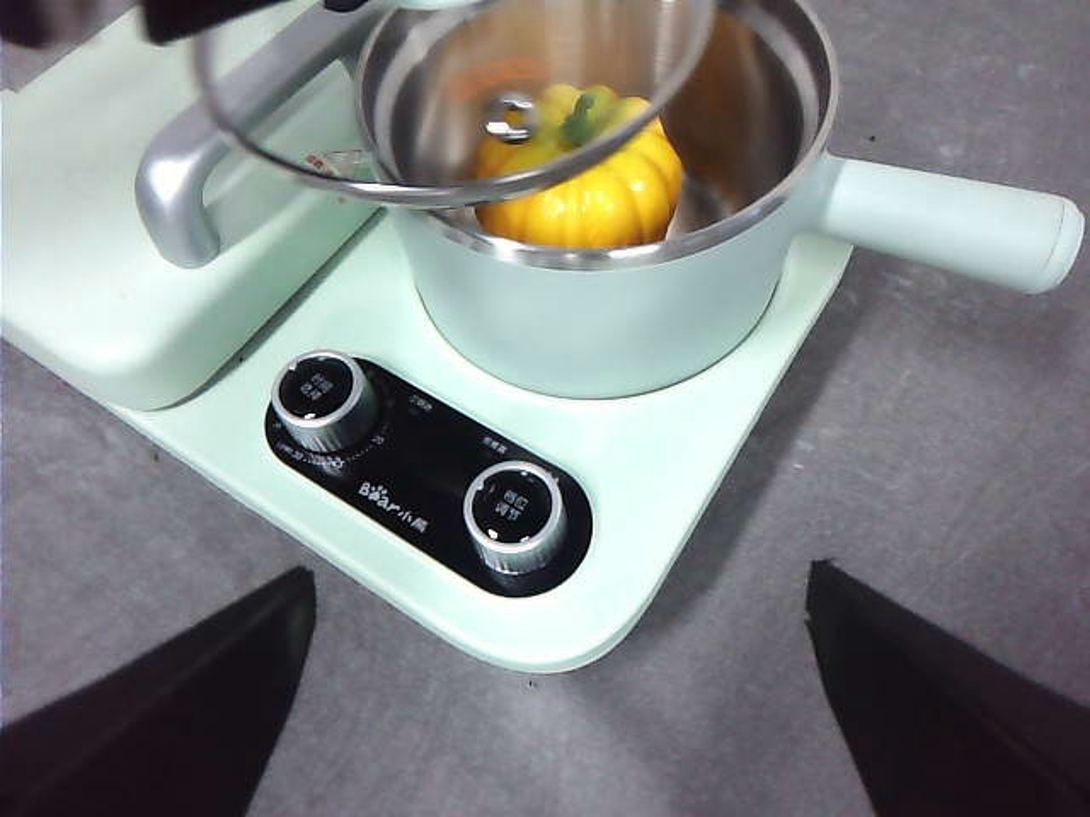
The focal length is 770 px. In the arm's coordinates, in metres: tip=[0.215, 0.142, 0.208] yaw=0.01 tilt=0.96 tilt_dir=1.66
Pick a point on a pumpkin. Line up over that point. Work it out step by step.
Pumpkin: pixel (619, 203)
Spot straight below the gripper: (613, 775)
Error right in the picture ≈ 0.013 m
Error up in the picture ≈ 0.169 m
Picture right, in the arm's axes = (cos(yaw), sin(yaw)) = (cos(0.01), sin(0.01)) = (1.000, 0.010)
Picture up, in the arm's axes = (-sin(yaw), cos(yaw)) = (-0.010, 1.000)
Move = error right × picture right + error up × picture up = 0.013 × (1.000, 0.010) + 0.169 × (-0.010, 1.000) = (0.011, 0.169) m
Goal = tip + move = (0.215, 0.142) + (0.011, 0.169) = (0.226, 0.311) m
Length of the move = √(0.011² + 0.169²) = 0.169 m
Lined up already (within 0.02 m)? 0.169 ≥ 0.02, so no
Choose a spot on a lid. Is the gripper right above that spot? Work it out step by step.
Lid: pixel (489, 101)
Spot straight below the gripper: (613, 775)
Error right in the picture ≈ -0.037 m
Error up in the picture ≈ 0.227 m
Picture right, in the arm's axes = (cos(yaw), sin(yaw)) = (cos(0.01), sin(0.01)) = (1.000, 0.010)
Picture up, in the arm's axes = (-sin(yaw), cos(yaw)) = (-0.010, 1.000)
Move = error right × picture right + error up × picture up = -0.037 × (1.000, 0.010) + 0.227 × (-0.010, 1.000) = (-0.039, 0.227) m
Goal = tip + move = (0.215, 0.142) + (-0.039, 0.227) = (0.176, 0.369) m
Length of the move = √((-0.039)² + 0.227²) = 0.230 m
Lined up (within 0.02 m)? 0.230 ≥ 0.02, so no
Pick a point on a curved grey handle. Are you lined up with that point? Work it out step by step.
Curved grey handle: pixel (179, 160)
Spot straight below the gripper: (613, 775)
Error right in the picture ≈ -0.138 m
Error up in the picture ≈ 0.174 m
Picture right, in the arm's axes = (cos(yaw), sin(yaw)) = (cos(0.01), sin(0.01)) = (1.000, 0.010)
Picture up, in the arm's axes = (-sin(yaw), cos(yaw)) = (-0.010, 1.000)
Move = error right × picture right + error up × picture up = -0.138 × (1.000, 0.010) + 0.174 × (-0.010, 1.000) = (-0.140, 0.173) m
Goal = tip + move = (0.215, 0.142) + (-0.140, 0.173) = (0.075, 0.315) m
Length of the move = √((-0.140)² + 0.173²) = 0.223 m
Lined up (within 0.02 m)? 0.223 ≥ 0.02, so no
